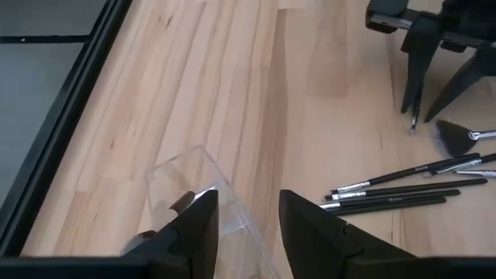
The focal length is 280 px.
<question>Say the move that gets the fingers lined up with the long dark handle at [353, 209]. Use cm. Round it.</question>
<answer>Right by 11 cm; down by 8 cm</answer>
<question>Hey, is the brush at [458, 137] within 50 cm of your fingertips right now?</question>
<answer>Yes</answer>
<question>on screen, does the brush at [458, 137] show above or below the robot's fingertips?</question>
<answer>Above</answer>
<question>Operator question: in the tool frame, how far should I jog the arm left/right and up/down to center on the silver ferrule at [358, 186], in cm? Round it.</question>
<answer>Right by 12 cm; down by 6 cm</answer>
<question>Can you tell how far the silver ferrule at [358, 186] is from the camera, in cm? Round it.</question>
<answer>27 cm</answer>
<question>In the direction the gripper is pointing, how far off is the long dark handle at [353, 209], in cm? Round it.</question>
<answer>13 cm</answer>
